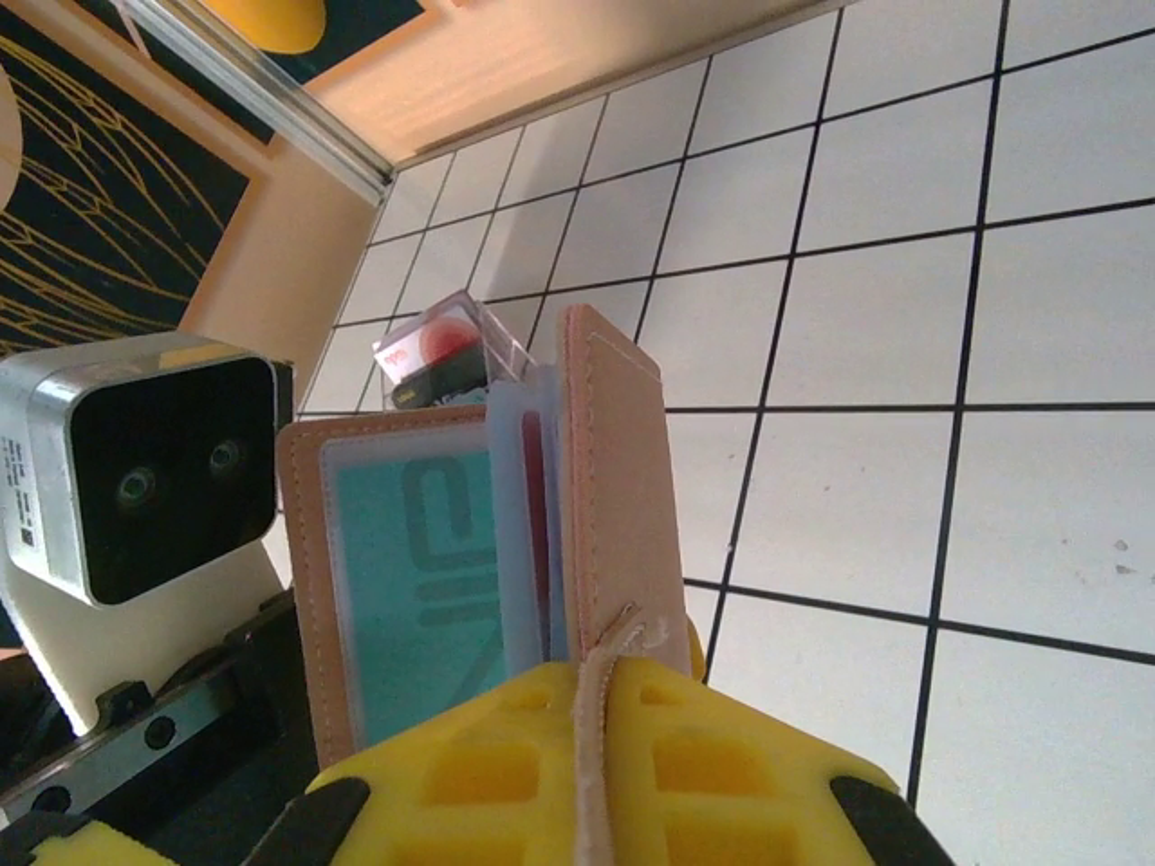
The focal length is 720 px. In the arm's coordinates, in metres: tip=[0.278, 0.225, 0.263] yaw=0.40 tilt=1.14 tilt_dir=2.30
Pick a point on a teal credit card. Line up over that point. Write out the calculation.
Teal credit card: pixel (414, 580)
Where the gripper would land: (986, 819)
Gap right in the image ≈ -0.038 m
Gap up in the image ≈ 0.027 m
Image right, in the arm's axes = (cos(yaw), sin(yaw)) = (cos(0.40), sin(0.40)) = (0.921, 0.389)
Image up, in the arm's axes = (-sin(yaw), cos(yaw)) = (-0.389, 0.921)
Move = gap right × image right + gap up × image up = -0.038 × (0.921, 0.389) + 0.027 × (-0.389, 0.921) = (-0.046, 0.010) m
Goal = tip + move = (0.278, 0.225) + (-0.046, 0.010) = (0.232, 0.235) m
Distance to move = √((-0.046)² + 0.010²) = 0.047 m
Already lined up (within 0.02 m)? 0.047 ≥ 0.02, so no
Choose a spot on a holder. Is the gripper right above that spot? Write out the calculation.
Holder: pixel (614, 469)
Where the gripper would land: (986, 819)
Gap right in the image ≈ 0.011 m (measured parallel to the ground, though from here the point appears left of the landing spot)
Gap up in the image ≈ 0.027 m
Image right, in the arm's axes = (cos(yaw), sin(yaw)) = (cos(0.40), sin(0.40)) = (0.921, 0.389)
Image up, in the arm's axes = (-sin(yaw), cos(yaw)) = (-0.389, 0.921)
Move = gap right × image right + gap up × image up = 0.011 × (0.921, 0.389) + 0.027 × (-0.389, 0.921) = (0.000, 0.029) m
Goal = tip + move = (0.278, 0.225) + (0.000, 0.029) = (0.278, 0.254) m
Distance to move = √(0.000² + 0.029²) = 0.029 m
Lined up (within 0.02 m)? 0.029 ≥ 0.02, so no
